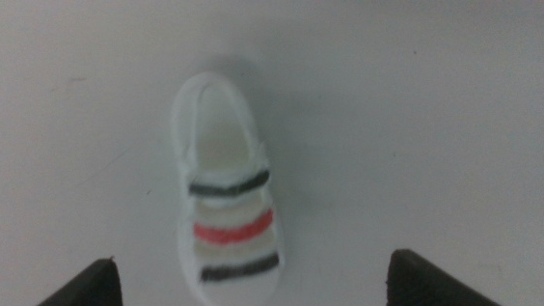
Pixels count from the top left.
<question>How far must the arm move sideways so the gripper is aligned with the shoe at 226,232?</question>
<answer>0.013 m left</answer>
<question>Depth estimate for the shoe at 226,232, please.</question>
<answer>roughly 0.239 m</answer>
